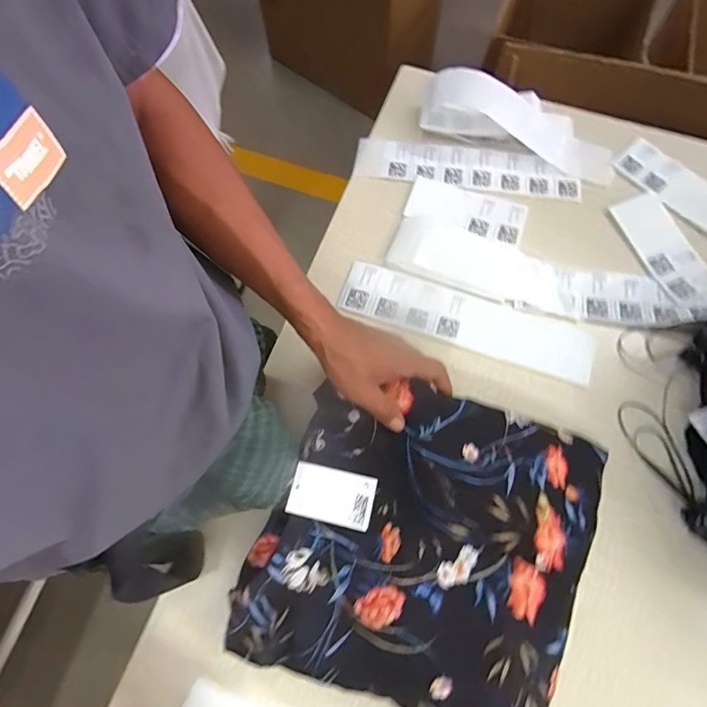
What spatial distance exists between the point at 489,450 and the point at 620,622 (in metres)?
0.220

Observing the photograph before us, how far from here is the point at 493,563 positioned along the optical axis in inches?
14.90

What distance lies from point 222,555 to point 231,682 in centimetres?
10.9

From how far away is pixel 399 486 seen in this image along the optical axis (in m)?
0.401

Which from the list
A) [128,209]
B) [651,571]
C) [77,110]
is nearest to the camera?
[77,110]

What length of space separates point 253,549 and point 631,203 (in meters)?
0.602

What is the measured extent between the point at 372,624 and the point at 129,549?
0.687ft

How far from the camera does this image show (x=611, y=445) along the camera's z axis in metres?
0.465

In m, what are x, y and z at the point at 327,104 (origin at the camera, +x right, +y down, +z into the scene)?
(-0.094, -0.922, 1.597)

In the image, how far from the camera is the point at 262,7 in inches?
58.47

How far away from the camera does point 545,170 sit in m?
0.562

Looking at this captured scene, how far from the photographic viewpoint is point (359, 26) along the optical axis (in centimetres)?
128.3

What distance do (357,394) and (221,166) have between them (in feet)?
0.731

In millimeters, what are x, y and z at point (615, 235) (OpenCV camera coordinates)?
(333, -150, 546)

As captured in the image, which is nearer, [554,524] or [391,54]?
[554,524]

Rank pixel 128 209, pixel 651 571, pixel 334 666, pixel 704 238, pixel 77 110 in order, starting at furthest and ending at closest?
1. pixel 704 238
2. pixel 651 571
3. pixel 334 666
4. pixel 128 209
5. pixel 77 110

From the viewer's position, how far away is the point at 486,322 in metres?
0.510

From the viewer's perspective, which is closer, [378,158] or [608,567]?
[608,567]

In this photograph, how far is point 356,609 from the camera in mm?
371

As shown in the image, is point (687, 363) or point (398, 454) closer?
point (398, 454)

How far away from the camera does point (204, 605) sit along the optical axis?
424mm

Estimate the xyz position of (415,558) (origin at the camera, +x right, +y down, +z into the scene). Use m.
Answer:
(0.055, 0.181, 0.380)

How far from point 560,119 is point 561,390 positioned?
14.56 inches
